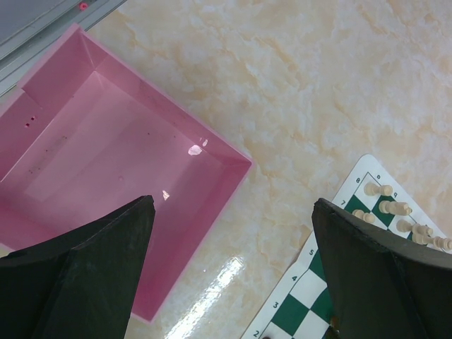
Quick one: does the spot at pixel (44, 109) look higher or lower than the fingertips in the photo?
Higher
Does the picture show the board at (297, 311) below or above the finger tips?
Below
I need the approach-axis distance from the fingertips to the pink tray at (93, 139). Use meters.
Around 0.105 meters
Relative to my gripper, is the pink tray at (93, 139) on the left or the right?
Left
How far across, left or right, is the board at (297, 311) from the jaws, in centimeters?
7.9 centimeters to the right
